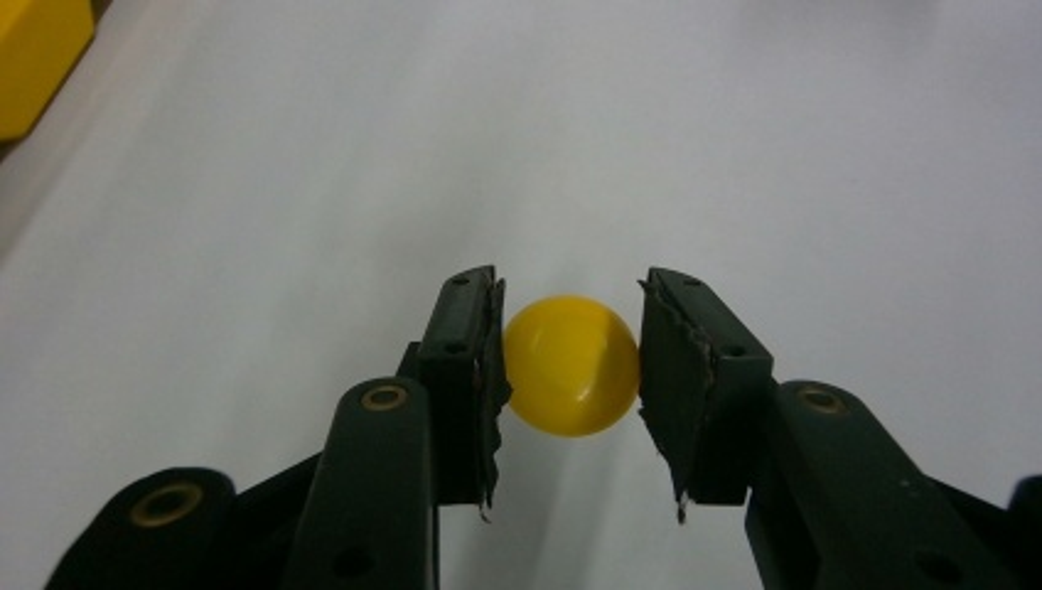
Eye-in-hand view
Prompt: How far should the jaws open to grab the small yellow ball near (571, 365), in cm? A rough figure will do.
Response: 2 centimeters.

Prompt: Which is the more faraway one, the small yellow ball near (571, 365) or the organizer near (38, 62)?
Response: The organizer.

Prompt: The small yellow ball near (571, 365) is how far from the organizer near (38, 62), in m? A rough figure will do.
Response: 0.22 meters.

